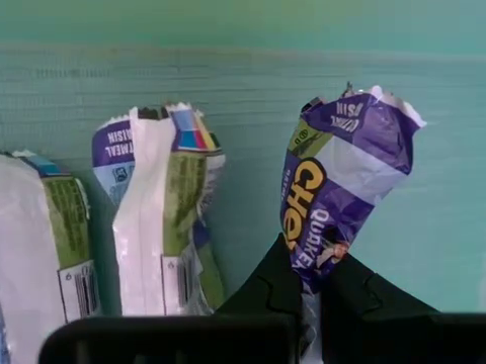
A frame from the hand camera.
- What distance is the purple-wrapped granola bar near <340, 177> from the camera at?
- 66 millimetres
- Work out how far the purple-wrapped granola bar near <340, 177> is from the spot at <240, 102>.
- 61 millimetres
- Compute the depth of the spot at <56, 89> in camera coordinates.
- 108 millimetres
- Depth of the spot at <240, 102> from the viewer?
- 117 millimetres
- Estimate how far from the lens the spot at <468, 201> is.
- 140 millimetres
